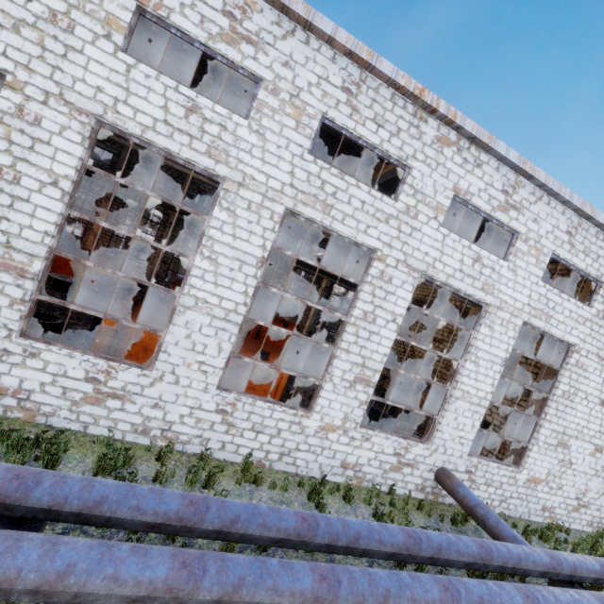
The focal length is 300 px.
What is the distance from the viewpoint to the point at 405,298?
9070mm

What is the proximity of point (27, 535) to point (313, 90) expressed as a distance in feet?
31.6

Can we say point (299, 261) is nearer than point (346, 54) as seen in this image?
No

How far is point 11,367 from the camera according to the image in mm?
6703

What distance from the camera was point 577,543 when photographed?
36.3 feet

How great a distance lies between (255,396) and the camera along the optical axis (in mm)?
8414

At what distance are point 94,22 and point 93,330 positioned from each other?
8.26m

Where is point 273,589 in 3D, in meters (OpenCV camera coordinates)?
(-0.39, 3.88, 4.08)

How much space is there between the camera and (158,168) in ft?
75.4

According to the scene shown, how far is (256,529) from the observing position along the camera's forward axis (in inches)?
197

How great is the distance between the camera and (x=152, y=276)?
23156mm

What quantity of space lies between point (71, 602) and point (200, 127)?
827 centimetres

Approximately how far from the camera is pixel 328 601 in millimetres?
4301

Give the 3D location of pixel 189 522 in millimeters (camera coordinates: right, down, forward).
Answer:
(-1748, 3415, 4680)

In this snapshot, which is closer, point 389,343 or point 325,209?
point 325,209

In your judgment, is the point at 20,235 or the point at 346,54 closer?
the point at 20,235

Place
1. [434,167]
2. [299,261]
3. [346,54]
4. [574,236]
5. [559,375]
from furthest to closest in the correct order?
[299,261], [559,375], [574,236], [434,167], [346,54]

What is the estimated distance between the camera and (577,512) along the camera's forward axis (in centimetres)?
1259

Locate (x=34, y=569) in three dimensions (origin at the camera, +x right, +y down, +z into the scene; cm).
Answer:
(-291, 291, 328)

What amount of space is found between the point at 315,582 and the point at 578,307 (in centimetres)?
1254

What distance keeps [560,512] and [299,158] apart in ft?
55.2

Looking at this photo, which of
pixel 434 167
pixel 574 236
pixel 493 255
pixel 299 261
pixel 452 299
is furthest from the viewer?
pixel 299 261

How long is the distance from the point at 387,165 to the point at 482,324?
6.82 meters
